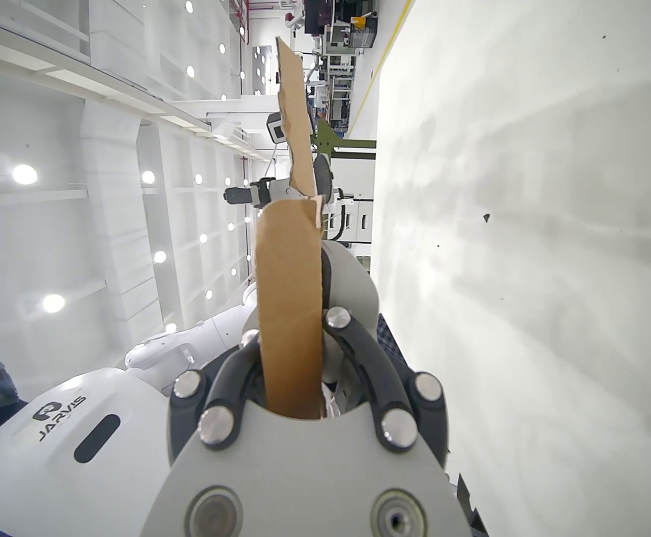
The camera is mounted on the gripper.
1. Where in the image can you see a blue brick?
Blue brick not found
